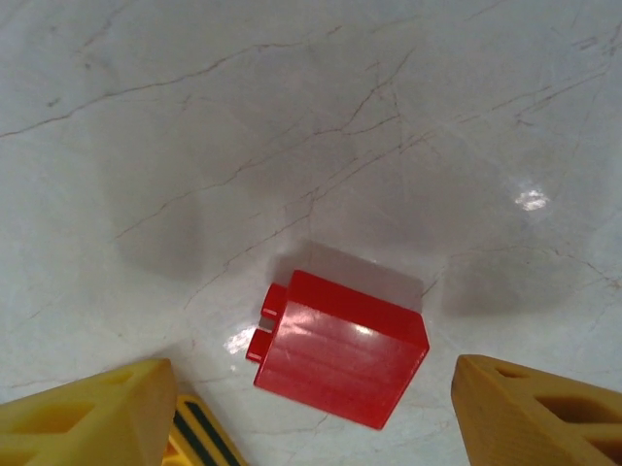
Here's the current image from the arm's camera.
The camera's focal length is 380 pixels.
What is the distance between the camera and the spot at (306, 188)? Roughly is fine. Don't use digits.
Answer: four inches
Quick one: depth of the red lego near (340, 359)? Roughly is fine. Don't use digits.
Answer: four inches
what's the gap in depth from the spot at (416, 15) to the spot at (328, 405)
Roughly is fine. Don't use digits.
Answer: one inch
What is the direct line distance between the red lego near (340, 359) and the spot at (306, 188)? Roughly is fine. Don't use digits.
Answer: two inches
Distance of the spot at (271, 33) from the lens? Roughly is fine. Don't use digits.
Answer: three inches
